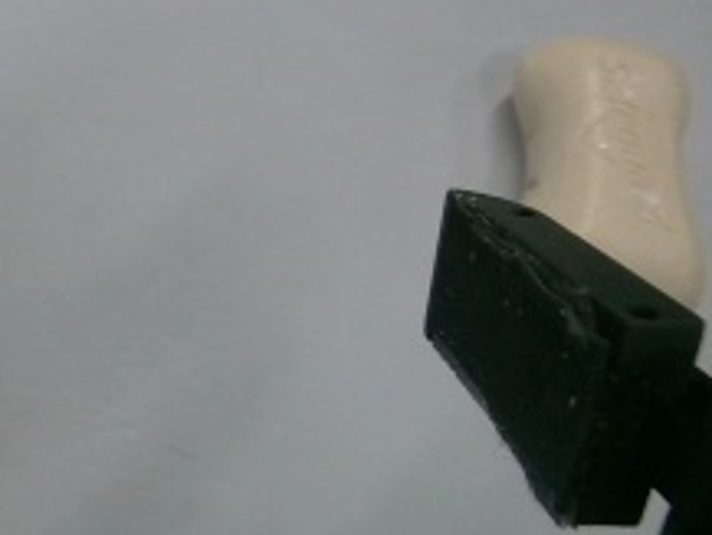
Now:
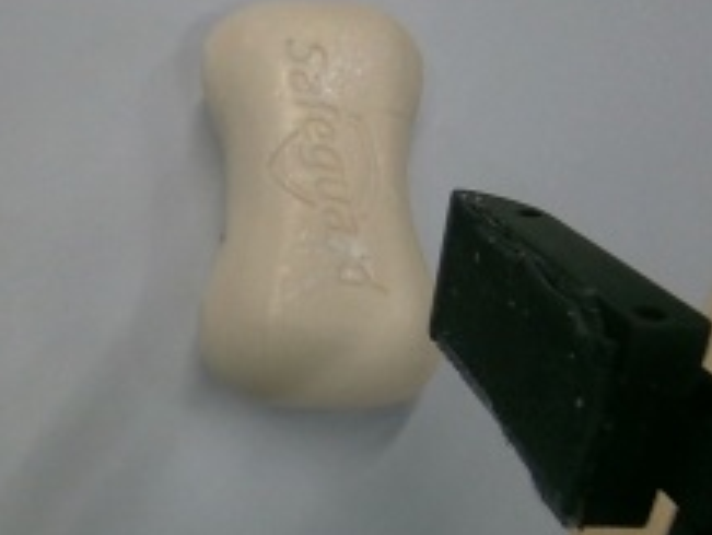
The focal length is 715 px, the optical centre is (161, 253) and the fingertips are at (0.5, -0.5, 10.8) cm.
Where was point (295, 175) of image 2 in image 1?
[604, 145]
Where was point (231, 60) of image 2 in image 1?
[550, 65]
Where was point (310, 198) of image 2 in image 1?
[616, 161]
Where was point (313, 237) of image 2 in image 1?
[618, 186]
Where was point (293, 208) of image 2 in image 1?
[602, 165]
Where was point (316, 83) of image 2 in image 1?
[621, 88]
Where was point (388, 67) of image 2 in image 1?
[675, 88]
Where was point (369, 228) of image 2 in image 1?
[661, 188]
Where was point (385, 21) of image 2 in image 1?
[668, 60]
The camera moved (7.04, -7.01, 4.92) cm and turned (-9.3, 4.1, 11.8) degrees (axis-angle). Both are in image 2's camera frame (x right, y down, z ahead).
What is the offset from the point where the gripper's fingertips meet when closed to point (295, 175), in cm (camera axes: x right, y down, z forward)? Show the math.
Match in image 1: (604, 145)
Lens distortion: small
With the camera's turn undone = (604, 145) rotated by (9.3, -4.1, -11.8) degrees = (512, -56)
Shift in y = -56 - 175 = -231 px
Pixels from centre = -56 - 253 = -309 px
Depth = (focal length × move down - pixels from centre × move ahead) / shift = (715 × (-7.01) - (-309) × 4.92) / (-231) = (-5012.15 - (-1520.28)) / (-231) = -3491.87 / (-231) = 15.1 cm
Right of the camera = (x - centre x) × depth / focal length = (295 - 161) × 15.1 / 715 = 2.8 cm
Down from the camera = (y - centre y) × depth / focal length = (175 - 253) × 15.1 / 715 = -1.6 cm
Offset = (right, down, depth) - fingertips = (2.8, -1.6, 15.1) - (0.5, -0.5, 10.8) = (2.3, -1.1, 4.3) cm
Between the fingers? no
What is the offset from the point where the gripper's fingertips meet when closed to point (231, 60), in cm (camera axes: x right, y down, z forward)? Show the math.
Match in image 1: (550, 65)
Lens distortion: small
With the camera's turn undone = (550, 65) rotated by (9.3, -4.1, -11.8) degrees = (450, -131)
Shift in x = 450 - 231 = 219 px
Pixels from centre = 450 - 161 = 289 px
Depth = (focal length × move right - pixels from centre × move ahead) / shift = (715 × 7.04 - 289 × 4.92) / 219 = (5033.6 - 1421.88) / 219 = 3611.72 / 219 = 16.5 cm
Right of the camera = (x - centre x) × depth / focal length = (231 - 161) × 16.5 / 715 = 1.6 cm
Down from the camera = (y - centre y) × depth / focal length = (60 - 253) × 16.5 / 715 = -4.5 cm
Offset = (right, down, depth) - fingertips = (1.6, -4.5, 16.5) - (0.5, -0.5, 10.8) = (1.1, -4.0, 5.7) cm
Between the fingers? no
